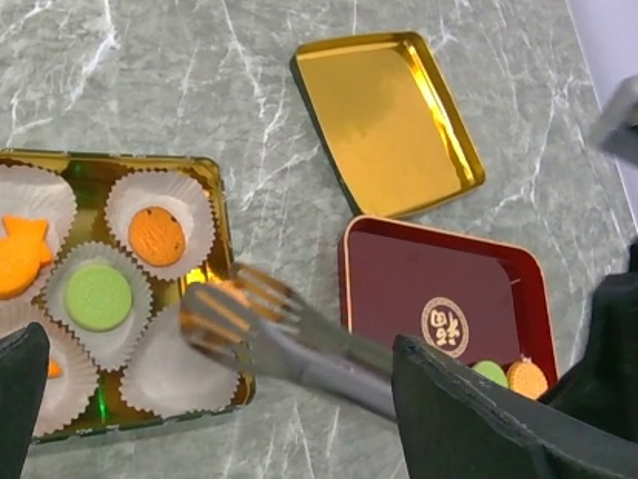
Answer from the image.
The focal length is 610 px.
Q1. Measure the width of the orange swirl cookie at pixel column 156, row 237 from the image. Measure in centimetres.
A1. 4.2 cm

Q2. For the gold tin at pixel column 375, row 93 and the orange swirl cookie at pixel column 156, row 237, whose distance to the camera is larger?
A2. The gold tin

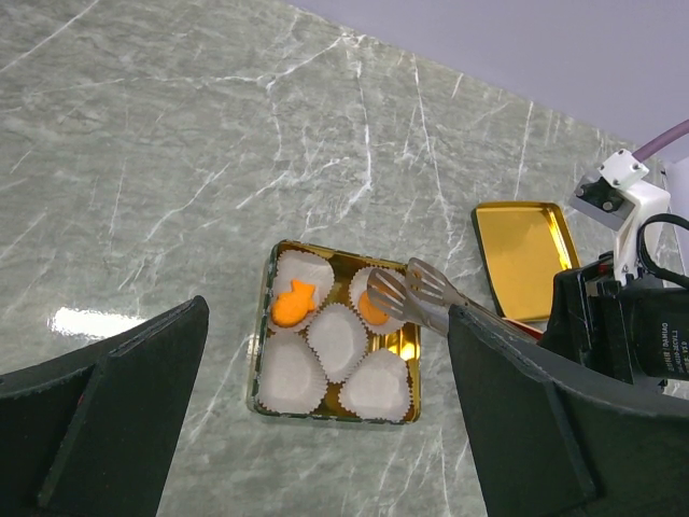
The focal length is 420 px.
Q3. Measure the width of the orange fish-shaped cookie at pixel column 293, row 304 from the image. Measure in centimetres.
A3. 3.3 cm

